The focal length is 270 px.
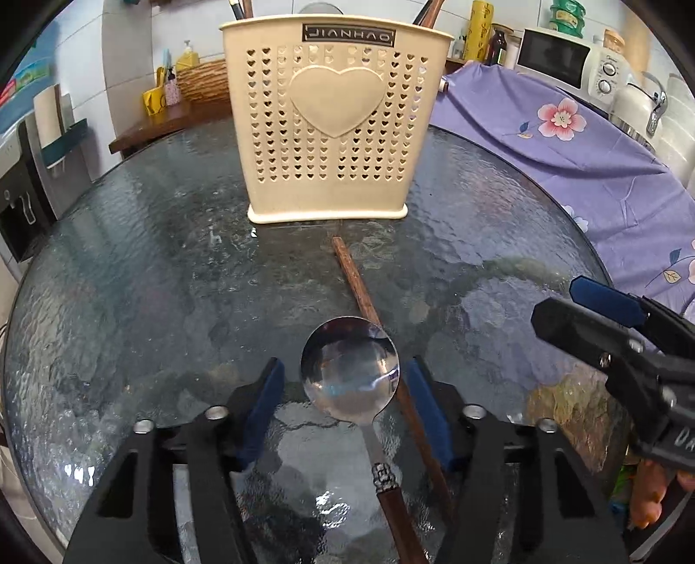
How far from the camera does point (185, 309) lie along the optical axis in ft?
0.489

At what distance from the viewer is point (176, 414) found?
0.356 feet

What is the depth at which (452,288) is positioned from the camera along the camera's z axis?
6.93 inches

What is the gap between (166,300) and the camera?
0.151 metres

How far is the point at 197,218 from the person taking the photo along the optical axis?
0.681 feet

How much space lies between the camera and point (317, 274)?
17.4 cm

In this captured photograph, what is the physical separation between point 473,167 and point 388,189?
0.226 metres

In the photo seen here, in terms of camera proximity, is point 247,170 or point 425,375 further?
point 247,170

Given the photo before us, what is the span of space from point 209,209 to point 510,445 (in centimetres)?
26.6

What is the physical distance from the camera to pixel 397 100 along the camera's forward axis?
0.135m

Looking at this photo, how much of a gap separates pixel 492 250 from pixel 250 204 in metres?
0.212

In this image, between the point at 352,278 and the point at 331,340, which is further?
the point at 352,278

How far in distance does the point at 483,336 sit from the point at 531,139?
725 mm

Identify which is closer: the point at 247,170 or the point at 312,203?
the point at 247,170

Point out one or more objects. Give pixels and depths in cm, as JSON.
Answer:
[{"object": "bench", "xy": [130, 282], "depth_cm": 15.8}, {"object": "chopstick", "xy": [354, 282], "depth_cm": 16.1}, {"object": "spoon", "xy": [351, 369], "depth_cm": 11.4}]

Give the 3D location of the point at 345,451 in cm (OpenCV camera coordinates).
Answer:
(-0.1, 7.4, 10.8)

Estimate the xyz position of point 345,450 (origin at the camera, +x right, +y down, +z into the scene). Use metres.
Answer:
(-0.001, 0.074, 0.109)

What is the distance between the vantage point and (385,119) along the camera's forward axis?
147mm
